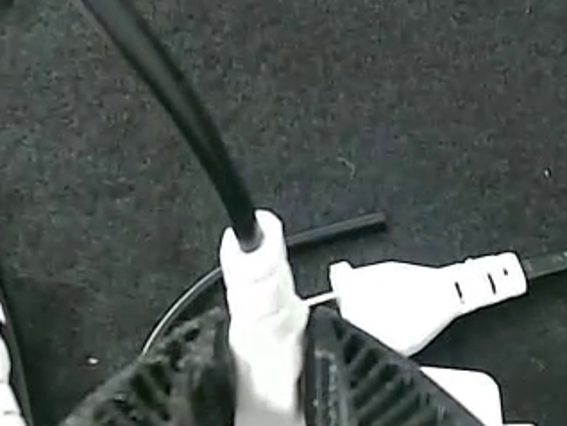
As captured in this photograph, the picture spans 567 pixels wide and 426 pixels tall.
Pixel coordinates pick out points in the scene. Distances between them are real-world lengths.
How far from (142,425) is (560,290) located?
10.4cm

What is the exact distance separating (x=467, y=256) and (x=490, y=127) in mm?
34

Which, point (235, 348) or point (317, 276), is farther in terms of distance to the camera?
point (317, 276)

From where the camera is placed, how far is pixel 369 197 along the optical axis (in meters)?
0.184

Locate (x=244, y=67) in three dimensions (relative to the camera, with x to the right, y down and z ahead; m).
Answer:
(-0.010, -0.036, 0.202)

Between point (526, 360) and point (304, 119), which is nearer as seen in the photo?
point (526, 360)

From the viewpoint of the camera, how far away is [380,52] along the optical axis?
0.663ft

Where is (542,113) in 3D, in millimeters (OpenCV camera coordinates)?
(62, -24, 191)

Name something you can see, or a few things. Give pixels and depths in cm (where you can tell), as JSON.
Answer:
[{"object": "white plug", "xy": [256, 269], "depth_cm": 11.8}, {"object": "white outlet", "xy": [480, 400]}]

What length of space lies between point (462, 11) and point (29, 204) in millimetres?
116

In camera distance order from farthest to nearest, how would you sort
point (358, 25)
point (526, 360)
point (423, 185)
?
point (358, 25)
point (423, 185)
point (526, 360)

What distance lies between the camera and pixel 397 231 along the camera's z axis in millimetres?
179

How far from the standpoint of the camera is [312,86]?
0.651 ft

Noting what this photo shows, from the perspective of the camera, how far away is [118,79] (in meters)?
0.203

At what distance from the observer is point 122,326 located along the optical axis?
173 millimetres

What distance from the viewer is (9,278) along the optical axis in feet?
0.591

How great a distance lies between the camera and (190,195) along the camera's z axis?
18.7 centimetres
